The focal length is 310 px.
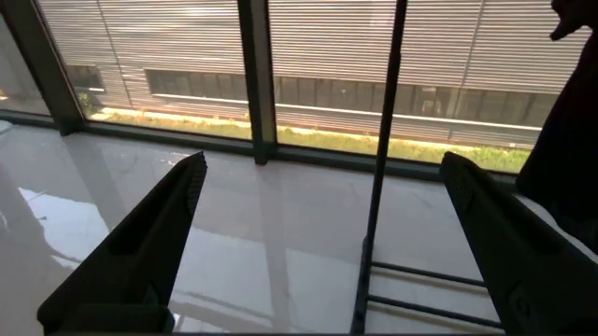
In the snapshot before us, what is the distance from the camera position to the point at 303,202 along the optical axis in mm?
1174

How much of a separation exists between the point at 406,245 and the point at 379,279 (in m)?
0.168

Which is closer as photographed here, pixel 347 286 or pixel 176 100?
pixel 347 286

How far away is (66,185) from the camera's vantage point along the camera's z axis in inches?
48.22

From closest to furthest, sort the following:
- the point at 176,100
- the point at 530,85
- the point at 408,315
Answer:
the point at 408,315, the point at 530,85, the point at 176,100

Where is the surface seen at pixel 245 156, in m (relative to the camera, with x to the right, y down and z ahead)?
(-0.239, -0.056, 1.454)

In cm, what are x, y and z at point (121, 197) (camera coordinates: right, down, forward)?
(-65.6, 11.2, 115.1)

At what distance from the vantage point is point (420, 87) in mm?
1273

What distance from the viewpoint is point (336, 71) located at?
52.38 inches

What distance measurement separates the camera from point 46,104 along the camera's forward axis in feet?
5.197

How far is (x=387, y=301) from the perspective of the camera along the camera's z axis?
2.874ft

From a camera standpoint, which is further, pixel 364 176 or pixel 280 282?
pixel 364 176

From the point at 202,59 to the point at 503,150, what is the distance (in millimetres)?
1423

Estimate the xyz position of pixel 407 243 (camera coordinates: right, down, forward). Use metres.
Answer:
(0.383, 0.256, 1.035)

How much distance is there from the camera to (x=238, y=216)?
1.110 m

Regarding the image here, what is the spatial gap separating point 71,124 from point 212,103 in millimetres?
835

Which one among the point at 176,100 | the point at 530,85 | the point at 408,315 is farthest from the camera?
the point at 176,100

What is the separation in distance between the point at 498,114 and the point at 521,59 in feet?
0.710

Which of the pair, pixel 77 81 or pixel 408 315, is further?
pixel 77 81

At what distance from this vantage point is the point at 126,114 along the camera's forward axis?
1.728 m

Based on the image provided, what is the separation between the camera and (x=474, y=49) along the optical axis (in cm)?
116.5

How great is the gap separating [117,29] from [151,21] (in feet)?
0.705

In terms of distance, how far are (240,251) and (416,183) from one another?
0.819 meters
